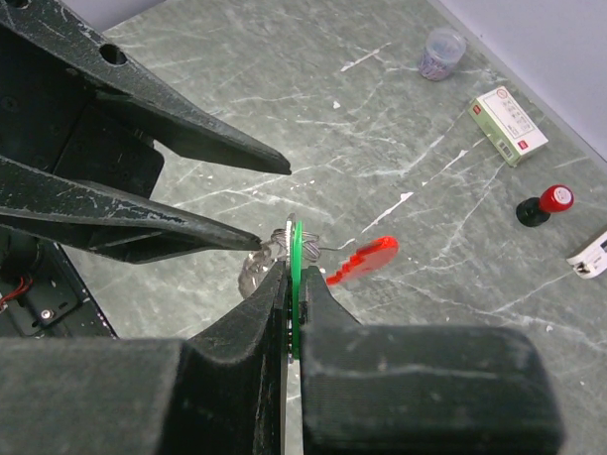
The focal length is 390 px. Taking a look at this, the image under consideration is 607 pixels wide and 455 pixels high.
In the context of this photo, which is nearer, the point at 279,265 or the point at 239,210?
the point at 279,265

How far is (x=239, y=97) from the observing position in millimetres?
596

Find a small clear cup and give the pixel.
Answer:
[442,54]

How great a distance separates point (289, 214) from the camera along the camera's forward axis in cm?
54.4

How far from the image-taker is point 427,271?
530mm

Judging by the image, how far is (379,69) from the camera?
0.623m

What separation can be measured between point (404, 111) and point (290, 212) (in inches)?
9.63

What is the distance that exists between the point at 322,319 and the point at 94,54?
13.5 centimetres

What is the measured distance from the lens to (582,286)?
0.533 meters

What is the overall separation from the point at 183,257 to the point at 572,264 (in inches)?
21.17

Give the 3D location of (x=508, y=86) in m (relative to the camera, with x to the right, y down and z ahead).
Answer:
(0.338, -0.232, 0.627)

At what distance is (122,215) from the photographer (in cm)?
14.8

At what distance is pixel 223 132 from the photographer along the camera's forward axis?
0.165m

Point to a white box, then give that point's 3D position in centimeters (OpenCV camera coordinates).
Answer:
[507,126], at (30.0, -14.9, 56.1)

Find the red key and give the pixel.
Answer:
[364,260]

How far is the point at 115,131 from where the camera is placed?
0.613ft

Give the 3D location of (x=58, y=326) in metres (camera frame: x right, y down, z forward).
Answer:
(-0.301, 0.122, 0.483)

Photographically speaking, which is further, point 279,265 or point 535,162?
point 535,162

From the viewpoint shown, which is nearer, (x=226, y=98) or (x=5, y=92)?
(x=5, y=92)

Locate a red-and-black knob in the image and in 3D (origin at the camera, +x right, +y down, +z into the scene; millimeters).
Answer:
(545, 203), at (322, -32, 507)

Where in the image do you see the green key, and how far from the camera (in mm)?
(298,256), 133 mm

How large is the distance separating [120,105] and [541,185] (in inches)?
23.61
